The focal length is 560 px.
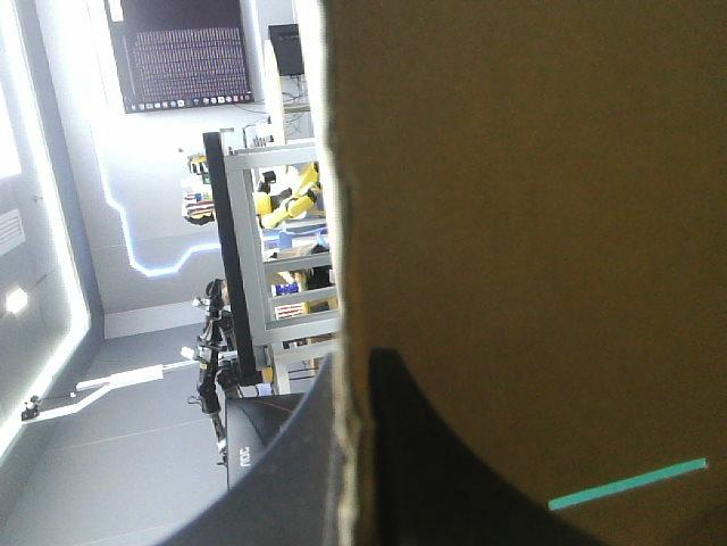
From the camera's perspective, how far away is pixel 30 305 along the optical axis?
4.006 m

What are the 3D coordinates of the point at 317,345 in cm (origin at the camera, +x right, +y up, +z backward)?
(-14.7, -35.3, -198.0)

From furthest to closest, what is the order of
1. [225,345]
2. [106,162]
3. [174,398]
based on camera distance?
[106,162] → [174,398] → [225,345]

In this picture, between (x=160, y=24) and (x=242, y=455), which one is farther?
(x=160, y=24)

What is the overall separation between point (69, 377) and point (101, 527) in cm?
157.2

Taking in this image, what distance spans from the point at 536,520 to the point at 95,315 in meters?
5.163

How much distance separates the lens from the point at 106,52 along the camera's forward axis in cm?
446.6

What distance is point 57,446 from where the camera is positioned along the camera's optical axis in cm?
369.6

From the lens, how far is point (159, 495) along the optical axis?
3279 mm

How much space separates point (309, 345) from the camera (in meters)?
1.953

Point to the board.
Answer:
[523, 228]

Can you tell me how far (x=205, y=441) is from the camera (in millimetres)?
3637

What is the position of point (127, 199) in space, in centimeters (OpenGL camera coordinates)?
(-193.1, 38.1, -471.9)

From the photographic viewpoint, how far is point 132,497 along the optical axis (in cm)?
327.4

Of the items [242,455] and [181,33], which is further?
[181,33]

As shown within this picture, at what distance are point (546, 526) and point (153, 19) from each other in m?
5.065

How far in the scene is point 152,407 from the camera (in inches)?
156.42

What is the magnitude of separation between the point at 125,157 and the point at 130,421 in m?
2.108
